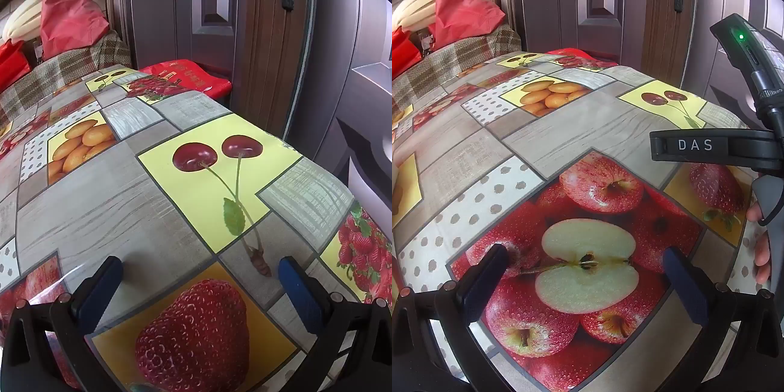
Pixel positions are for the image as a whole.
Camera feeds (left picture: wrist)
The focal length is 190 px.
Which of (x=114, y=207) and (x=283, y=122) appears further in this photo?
(x=283, y=122)

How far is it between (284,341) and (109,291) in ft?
0.348

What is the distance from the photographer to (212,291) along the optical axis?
97 millimetres

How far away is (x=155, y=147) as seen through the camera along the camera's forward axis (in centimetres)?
17.7

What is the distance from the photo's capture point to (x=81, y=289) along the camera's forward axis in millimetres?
67

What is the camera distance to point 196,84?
0.514 metres

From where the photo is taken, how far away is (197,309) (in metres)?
0.091

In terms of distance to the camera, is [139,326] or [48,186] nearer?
[139,326]

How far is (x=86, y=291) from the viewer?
6.6 centimetres

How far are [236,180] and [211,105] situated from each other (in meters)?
0.126

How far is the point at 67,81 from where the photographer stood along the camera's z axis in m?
0.447

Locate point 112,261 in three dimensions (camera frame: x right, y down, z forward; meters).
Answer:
(-0.049, 0.038, 0.095)

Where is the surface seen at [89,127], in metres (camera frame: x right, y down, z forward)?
(-0.150, -0.098, 0.217)

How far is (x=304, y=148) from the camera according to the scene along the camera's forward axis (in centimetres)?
39.6

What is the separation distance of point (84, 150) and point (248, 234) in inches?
7.74

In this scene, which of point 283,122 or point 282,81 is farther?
point 283,122

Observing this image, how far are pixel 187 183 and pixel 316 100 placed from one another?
36.2 cm
